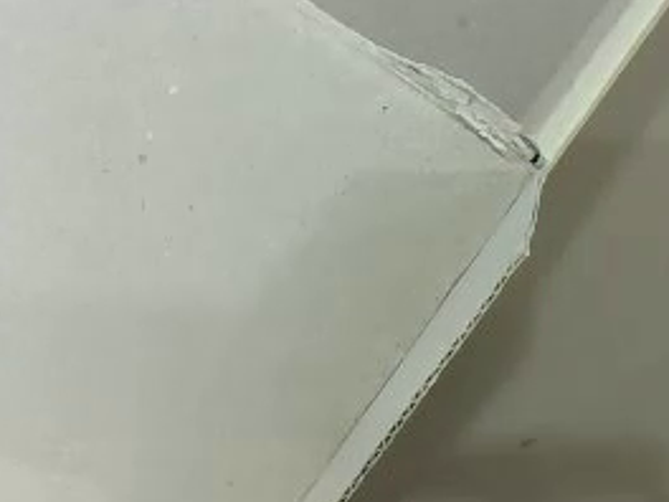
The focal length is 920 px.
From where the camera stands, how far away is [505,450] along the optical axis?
245mm

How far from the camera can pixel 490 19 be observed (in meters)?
0.261

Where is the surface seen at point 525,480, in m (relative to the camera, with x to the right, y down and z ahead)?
(0.051, 0.063, 0.243)

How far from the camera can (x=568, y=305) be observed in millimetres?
248

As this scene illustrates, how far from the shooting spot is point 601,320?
246 millimetres

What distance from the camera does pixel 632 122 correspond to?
0.838ft

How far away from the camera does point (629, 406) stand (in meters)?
0.240

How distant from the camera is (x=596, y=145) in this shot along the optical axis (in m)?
0.256

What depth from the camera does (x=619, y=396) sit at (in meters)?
0.241

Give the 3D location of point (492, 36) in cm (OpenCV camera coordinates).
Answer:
(4.5, -6.2, 26.0)

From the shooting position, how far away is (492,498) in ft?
0.800
